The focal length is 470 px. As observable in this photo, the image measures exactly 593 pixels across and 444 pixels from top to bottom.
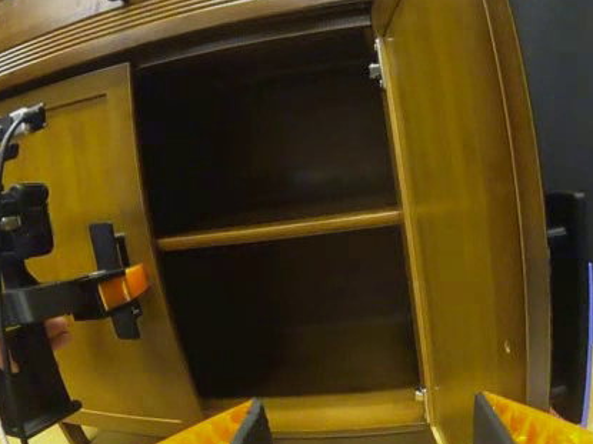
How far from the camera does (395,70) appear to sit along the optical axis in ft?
1.172

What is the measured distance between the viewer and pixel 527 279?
0.142 m

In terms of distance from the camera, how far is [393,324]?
0.831m

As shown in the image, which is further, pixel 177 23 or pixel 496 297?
pixel 177 23

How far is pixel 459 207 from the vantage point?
22.5 cm

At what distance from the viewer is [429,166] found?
0.291m

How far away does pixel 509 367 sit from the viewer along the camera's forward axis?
16.9 centimetres

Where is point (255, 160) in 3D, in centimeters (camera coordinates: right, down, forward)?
(-7.9, -12.9, 84.5)

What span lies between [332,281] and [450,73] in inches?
27.67

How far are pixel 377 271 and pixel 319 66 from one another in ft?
1.434

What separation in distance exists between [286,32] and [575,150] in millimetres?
769

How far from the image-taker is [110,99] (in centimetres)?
48.2

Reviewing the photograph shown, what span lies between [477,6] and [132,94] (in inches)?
17.06

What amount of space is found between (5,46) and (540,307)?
2.171ft

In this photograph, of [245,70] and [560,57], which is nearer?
[245,70]

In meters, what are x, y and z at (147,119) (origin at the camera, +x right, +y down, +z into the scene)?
(-0.180, -0.135, 0.514)

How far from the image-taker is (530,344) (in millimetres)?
145

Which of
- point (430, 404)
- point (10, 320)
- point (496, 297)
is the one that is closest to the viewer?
point (496, 297)

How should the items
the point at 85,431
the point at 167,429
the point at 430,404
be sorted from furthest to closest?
the point at 85,431
the point at 167,429
the point at 430,404

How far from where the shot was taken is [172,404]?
0.541 m

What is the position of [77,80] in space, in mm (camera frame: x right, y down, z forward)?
(-271, -186, 485)

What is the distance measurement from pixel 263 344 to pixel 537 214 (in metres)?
0.761

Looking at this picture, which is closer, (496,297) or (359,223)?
(496,297)
